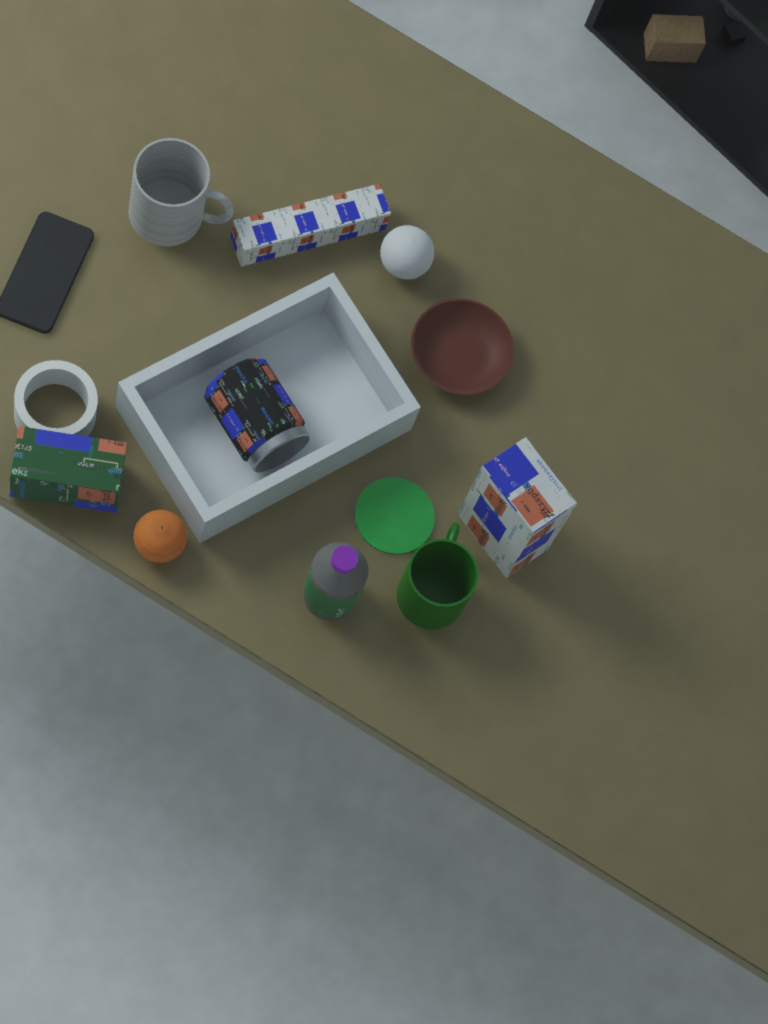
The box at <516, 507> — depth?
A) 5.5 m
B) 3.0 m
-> B
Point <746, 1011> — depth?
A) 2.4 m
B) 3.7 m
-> B
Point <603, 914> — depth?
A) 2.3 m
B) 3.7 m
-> B
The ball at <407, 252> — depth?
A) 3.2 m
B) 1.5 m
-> A
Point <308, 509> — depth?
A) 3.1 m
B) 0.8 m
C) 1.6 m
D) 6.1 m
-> A
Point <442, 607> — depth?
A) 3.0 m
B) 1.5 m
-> A
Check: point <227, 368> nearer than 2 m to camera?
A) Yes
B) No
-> B
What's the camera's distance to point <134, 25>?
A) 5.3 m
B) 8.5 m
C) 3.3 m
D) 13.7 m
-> C
